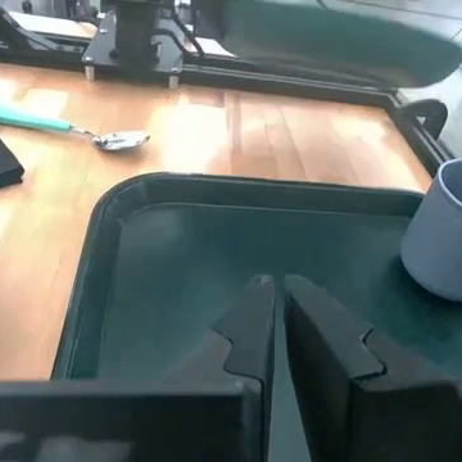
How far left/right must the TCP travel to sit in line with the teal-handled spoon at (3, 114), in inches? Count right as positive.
-10.2
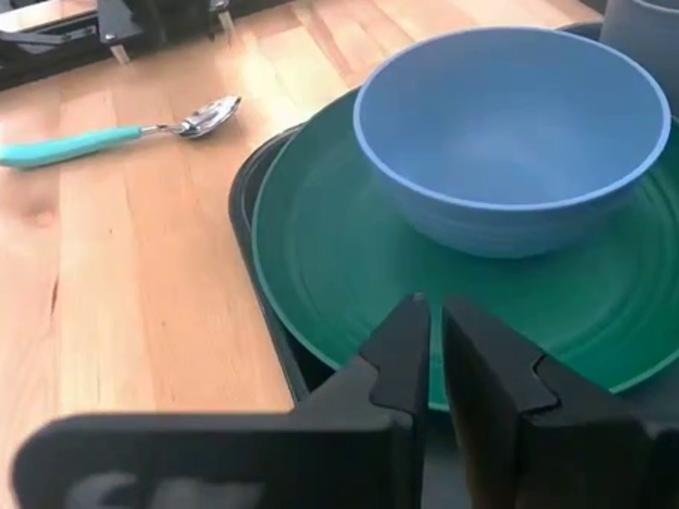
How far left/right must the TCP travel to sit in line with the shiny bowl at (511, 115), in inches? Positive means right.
2.4
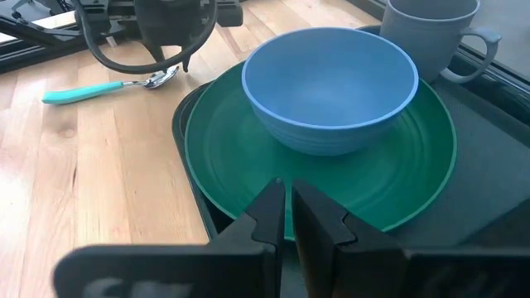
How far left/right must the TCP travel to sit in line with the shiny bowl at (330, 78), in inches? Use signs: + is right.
2.4
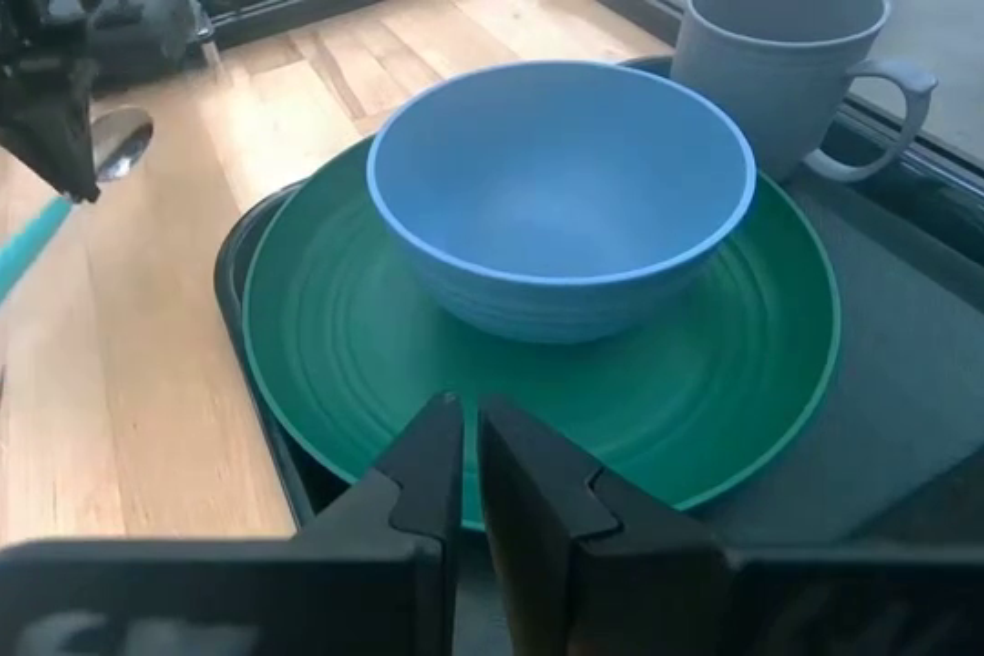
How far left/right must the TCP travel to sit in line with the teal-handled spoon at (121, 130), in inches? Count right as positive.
-7.5
